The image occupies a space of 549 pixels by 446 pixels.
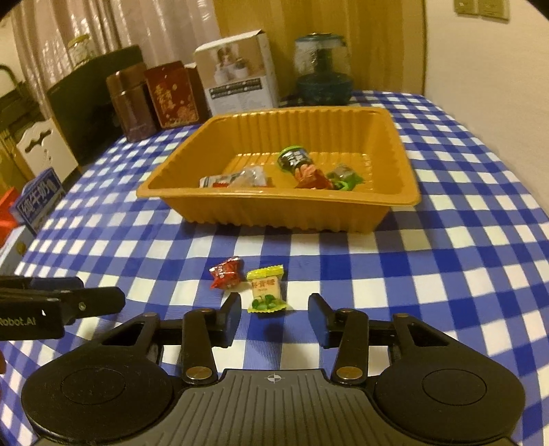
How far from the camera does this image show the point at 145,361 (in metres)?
0.056

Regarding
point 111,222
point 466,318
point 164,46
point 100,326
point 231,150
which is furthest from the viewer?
point 164,46

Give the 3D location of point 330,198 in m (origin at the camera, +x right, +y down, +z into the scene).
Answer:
(0.042, -0.029, 0.186)

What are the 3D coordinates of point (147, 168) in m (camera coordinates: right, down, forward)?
(-0.235, -0.126, 0.425)

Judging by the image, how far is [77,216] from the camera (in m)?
0.359

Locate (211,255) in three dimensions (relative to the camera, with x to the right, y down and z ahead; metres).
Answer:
(-0.062, 0.018, 0.252)

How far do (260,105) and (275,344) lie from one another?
0.455 m

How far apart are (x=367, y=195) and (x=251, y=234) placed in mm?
126

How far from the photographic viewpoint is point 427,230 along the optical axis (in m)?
0.229

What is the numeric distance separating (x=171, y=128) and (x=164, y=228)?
0.379m

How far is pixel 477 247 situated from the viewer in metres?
0.200

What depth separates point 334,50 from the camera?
393mm

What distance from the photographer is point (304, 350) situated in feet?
0.563

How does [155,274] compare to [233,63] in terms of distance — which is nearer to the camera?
[155,274]

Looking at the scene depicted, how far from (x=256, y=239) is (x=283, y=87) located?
47.9 cm

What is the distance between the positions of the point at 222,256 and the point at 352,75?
1.837ft

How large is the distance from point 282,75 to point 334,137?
0.325 m

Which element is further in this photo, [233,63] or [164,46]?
[164,46]

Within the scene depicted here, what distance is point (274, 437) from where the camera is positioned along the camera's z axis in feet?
0.124

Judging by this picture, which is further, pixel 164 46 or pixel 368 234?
pixel 164 46

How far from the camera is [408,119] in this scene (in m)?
0.417

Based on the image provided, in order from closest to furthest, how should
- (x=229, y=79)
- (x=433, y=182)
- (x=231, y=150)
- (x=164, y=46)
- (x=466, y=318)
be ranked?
1. (x=466, y=318)
2. (x=433, y=182)
3. (x=231, y=150)
4. (x=229, y=79)
5. (x=164, y=46)

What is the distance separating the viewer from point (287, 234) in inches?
10.04
